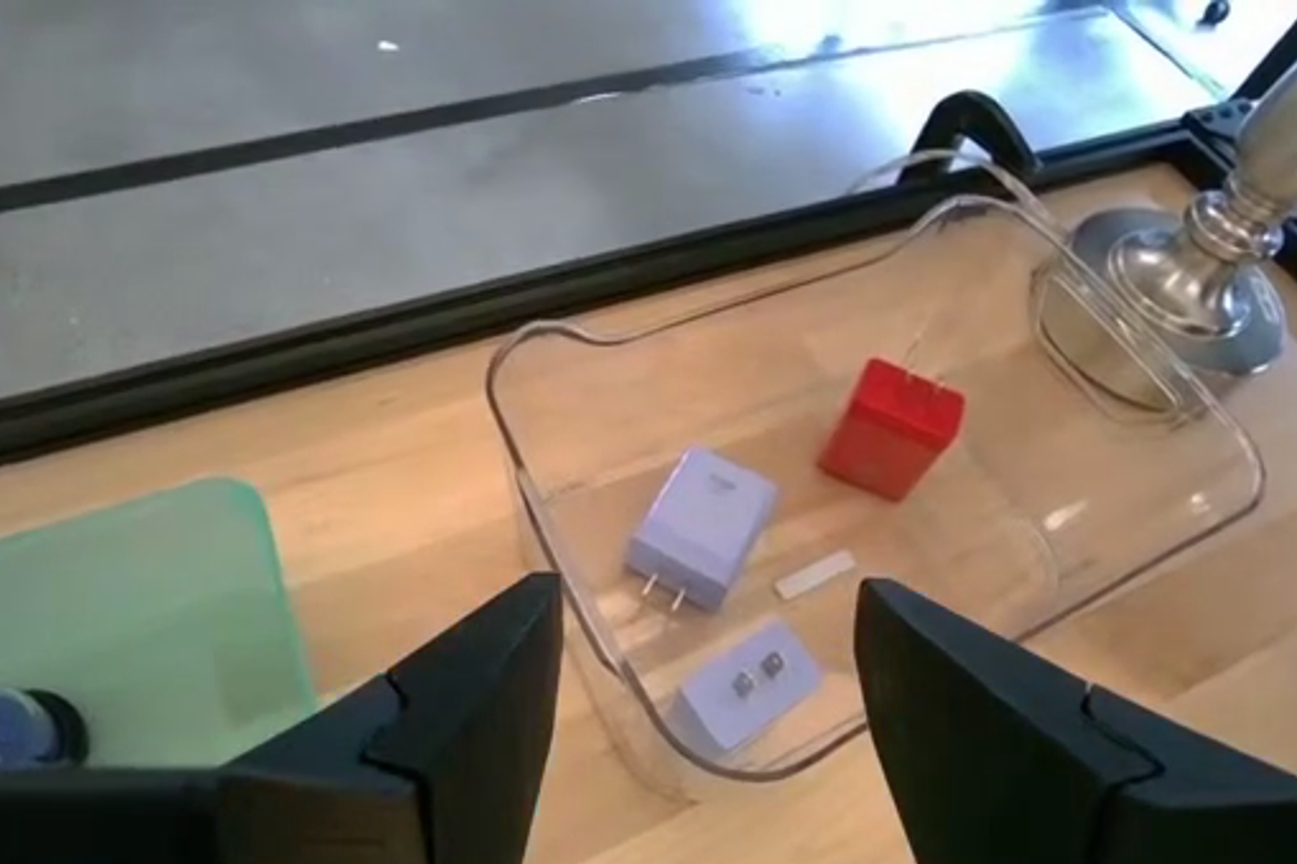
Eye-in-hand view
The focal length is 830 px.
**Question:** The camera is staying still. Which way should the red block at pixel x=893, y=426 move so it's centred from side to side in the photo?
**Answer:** Left.

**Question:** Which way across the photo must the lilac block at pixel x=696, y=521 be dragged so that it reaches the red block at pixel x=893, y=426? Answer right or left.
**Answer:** Right.

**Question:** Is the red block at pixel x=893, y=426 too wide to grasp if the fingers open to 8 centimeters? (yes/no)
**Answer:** No.

